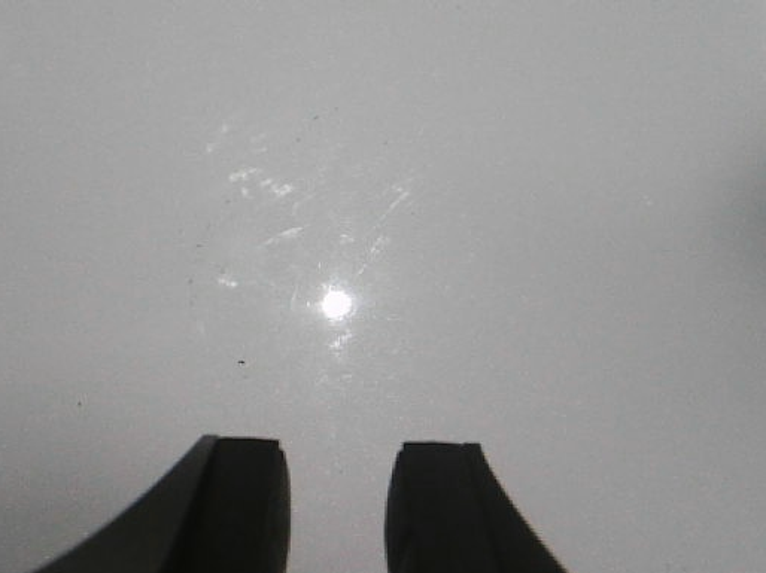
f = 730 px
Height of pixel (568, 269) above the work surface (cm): 0.0
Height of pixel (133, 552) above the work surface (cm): 21.2
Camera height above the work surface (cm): 29.0
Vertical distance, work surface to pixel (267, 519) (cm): 19.9
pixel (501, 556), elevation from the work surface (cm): 19.8
